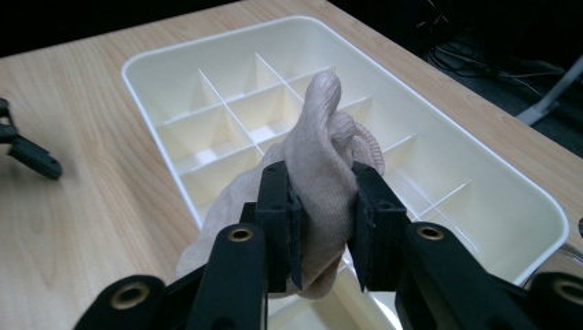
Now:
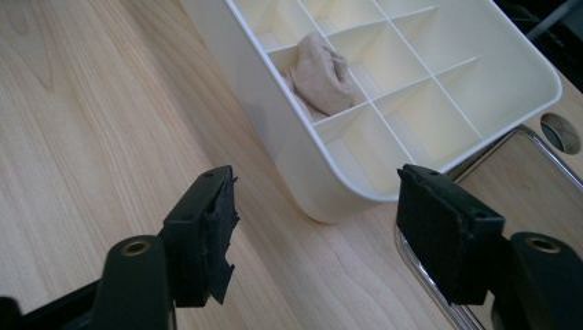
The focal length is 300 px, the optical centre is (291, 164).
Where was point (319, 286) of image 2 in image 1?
out of view
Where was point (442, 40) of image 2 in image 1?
[432, 167]
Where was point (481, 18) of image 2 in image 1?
[464, 149]
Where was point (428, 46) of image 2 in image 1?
[420, 171]
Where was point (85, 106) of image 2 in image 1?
[81, 299]
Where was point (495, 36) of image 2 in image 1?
[484, 166]
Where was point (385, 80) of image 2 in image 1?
hidden
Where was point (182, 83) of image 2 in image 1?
[173, 256]
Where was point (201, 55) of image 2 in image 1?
[193, 222]
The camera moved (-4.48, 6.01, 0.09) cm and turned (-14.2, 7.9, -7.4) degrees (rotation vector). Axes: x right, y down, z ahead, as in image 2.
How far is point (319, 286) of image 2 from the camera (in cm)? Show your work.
Same point in image 1: out of view, so can't triangulate
Estimated depth ~ 18.8 cm
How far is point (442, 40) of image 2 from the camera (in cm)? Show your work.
Same point in image 1: (432, 167)
Lens distortion: small
Without the rotation = (432, 167) rotated by (14.2, -7.9, 7.4) degrees = (390, 108)
Parallax in y = 108 - 40 = 68 px
Pixels from centre = 108 - 164 = -56 px
Depth = (focal length * move down - pixels from centre * move ahead) / parallax = (300 * 6.01 - (-56) * 0.09) / 68 = (1803 - (-5.04)) / 68 = 1808.04 / 68 = 26.6 cm
